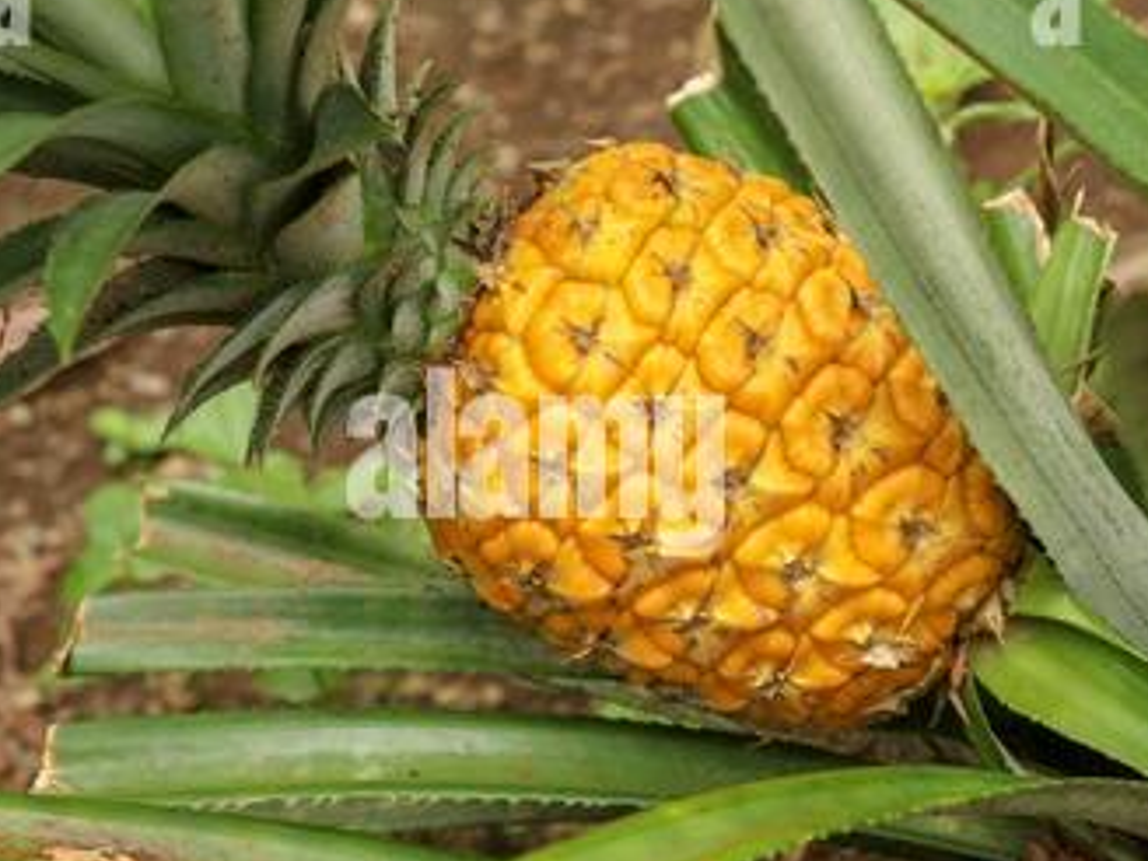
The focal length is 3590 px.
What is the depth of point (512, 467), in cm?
78.8
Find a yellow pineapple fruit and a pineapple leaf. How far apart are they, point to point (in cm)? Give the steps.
Yellow pineapple fruit: at (796, 446), depth: about 78.6 cm
Pineapple leaf: at (561, 775), depth: about 83.7 cm
Gap across the image: about 9.1 cm
Depth gap = 83.7 - 78.6 = 5.1 cm
Total distance = sqrt(gap across the image^2 + depth gap^2) = sqrt(9.1^2 + 5.1^2) = 10.4 cm
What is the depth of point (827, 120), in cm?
76.0
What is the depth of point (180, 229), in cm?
79.4
